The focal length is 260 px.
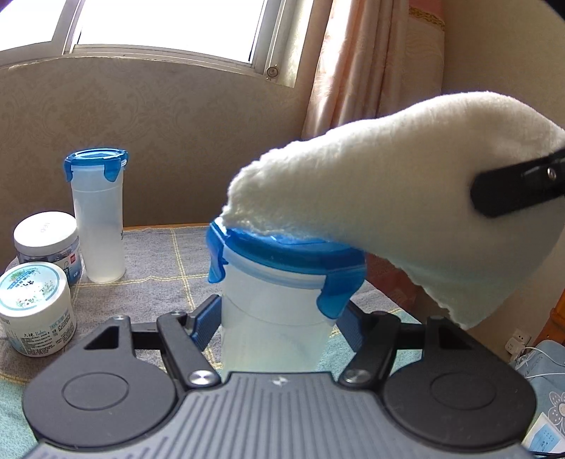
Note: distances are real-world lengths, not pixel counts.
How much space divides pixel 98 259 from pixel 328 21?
0.88m

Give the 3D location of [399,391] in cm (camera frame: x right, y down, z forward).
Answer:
(2.9, 3.7, 5.1)

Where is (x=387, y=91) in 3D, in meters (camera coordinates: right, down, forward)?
(0.335, -0.453, 0.674)

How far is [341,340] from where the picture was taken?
0.929ft

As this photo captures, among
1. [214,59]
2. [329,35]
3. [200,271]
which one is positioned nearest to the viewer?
[200,271]

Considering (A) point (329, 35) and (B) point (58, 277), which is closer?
(B) point (58, 277)

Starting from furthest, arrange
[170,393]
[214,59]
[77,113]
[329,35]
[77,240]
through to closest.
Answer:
[214,59] > [329,35] > [77,113] > [77,240] > [170,393]

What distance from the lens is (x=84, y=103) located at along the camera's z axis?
1.431ft

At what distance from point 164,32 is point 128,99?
1.056 feet

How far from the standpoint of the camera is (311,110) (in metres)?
0.71

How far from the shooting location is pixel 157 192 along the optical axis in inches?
25.31

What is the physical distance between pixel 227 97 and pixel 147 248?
0.47m

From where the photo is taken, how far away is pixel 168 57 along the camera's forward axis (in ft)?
1.89

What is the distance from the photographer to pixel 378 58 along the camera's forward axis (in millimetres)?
633

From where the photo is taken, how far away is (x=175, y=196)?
676 millimetres

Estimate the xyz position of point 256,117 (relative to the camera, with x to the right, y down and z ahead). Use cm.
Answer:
(-6.8, -34.7, 70.4)

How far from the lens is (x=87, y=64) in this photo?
0.39 m

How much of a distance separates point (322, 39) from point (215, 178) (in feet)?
1.84

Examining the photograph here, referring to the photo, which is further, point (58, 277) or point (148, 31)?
point (148, 31)

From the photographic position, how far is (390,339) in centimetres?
7.9

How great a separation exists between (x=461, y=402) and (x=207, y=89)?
2.421 ft

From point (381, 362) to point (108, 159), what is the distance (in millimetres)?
293

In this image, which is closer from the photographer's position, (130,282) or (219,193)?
(130,282)
